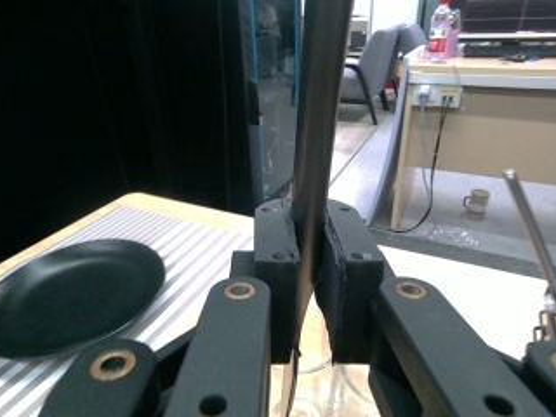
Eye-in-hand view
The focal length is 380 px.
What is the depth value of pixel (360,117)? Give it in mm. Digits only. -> 3527
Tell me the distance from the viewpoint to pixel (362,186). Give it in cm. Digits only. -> 223.3
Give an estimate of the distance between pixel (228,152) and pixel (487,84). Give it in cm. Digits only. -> 99.7
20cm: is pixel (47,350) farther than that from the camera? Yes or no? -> yes
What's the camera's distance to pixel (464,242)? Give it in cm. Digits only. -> 167.9
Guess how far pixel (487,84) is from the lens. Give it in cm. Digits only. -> 135.4
